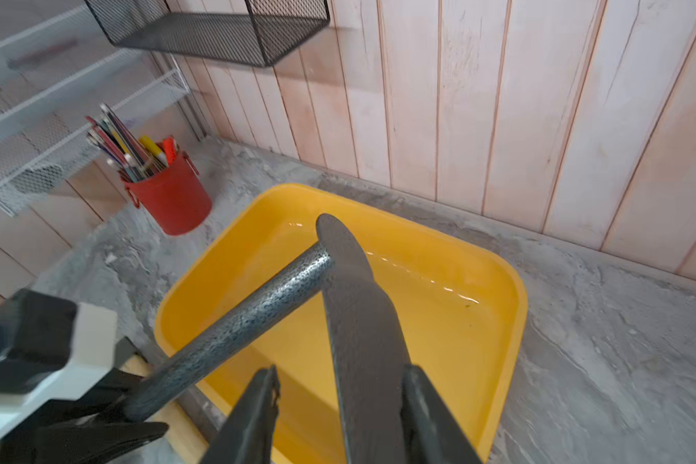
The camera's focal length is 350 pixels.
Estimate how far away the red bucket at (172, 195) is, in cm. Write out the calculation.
True size ≈ 10.7 cm
Opposite edges: (158, 173), (187, 232)
Size in the image = √((187 - 158)² + (232 - 173)²) = 66 px
Distance from the camera = focal length × true size / size in the image = 350 × 10.7 / 66 = 56.7 cm
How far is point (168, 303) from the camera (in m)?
0.402
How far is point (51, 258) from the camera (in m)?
0.621
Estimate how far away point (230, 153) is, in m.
0.729
